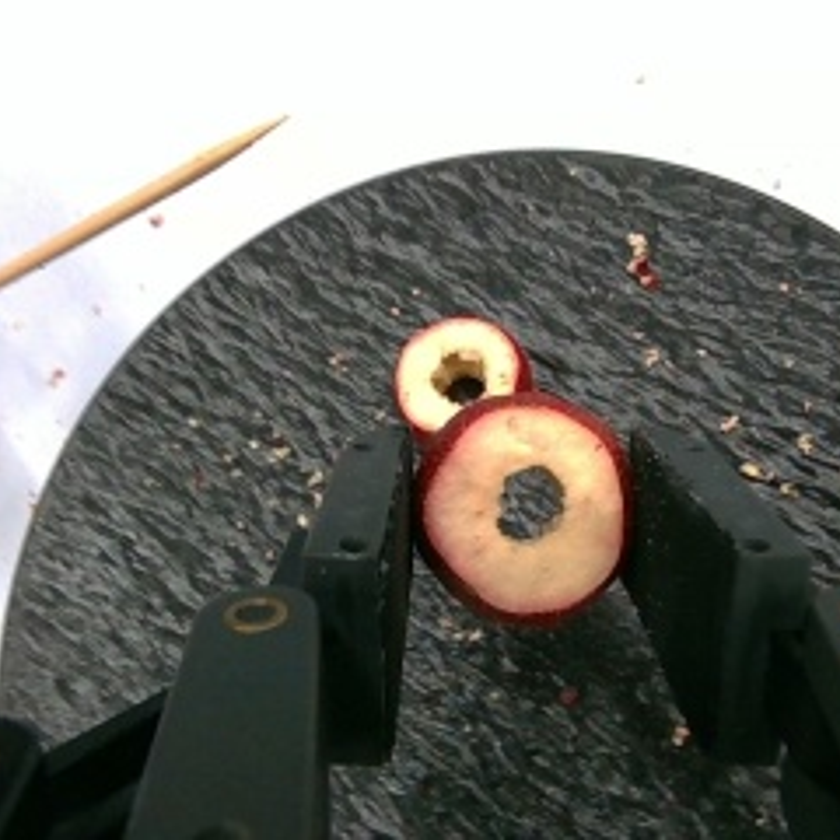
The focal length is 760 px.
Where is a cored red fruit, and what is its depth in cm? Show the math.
Location: (526, 568)
Edges: (523, 393), (523, 621)
Size in the image = 621 - 393 = 228 px
Actual size ≈ 3.0 cm
Depth = focal length * actual size / size in the image = 760 * 3.0 / 228 = 10.0 cm
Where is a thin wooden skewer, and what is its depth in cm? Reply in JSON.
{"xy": [197, 166], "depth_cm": 22.7}
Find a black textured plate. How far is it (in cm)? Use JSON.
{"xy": [785, 341], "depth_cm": 15.7}
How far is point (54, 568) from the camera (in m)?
0.169
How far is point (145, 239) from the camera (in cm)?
22.4
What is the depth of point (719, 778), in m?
0.139
